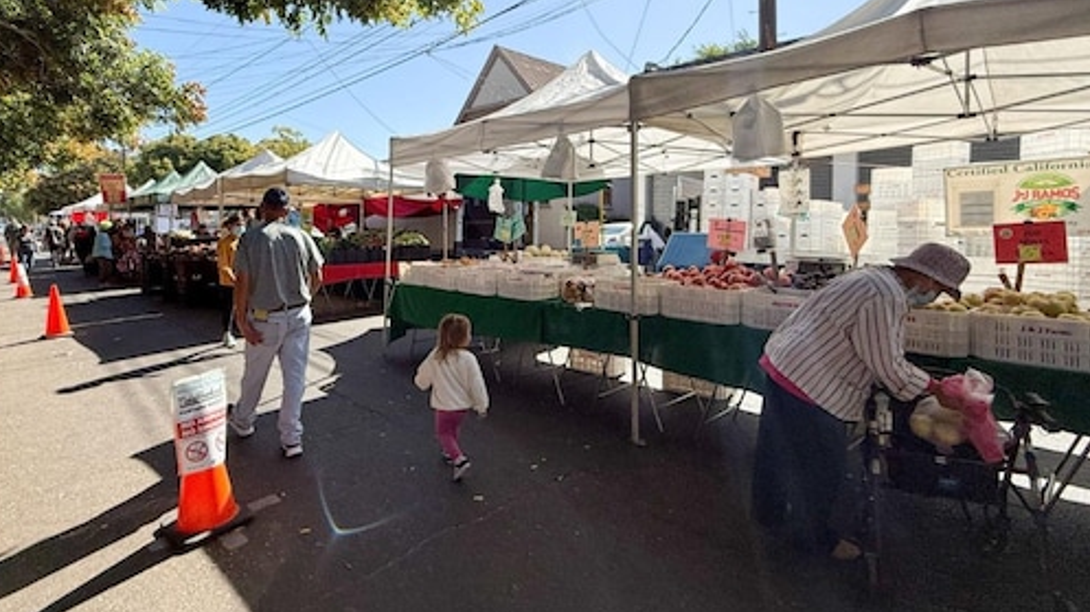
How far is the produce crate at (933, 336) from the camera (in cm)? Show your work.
Edge pixels: (905, 333), (969, 333)
Actual span ~ 36.4 cm
Apparent span = 969 - 905 = 64 px
Focal length ~ 590 px
Depth = focal length * actual span / apparent span = 590 * 36.4 / 64 = 335.6 cm
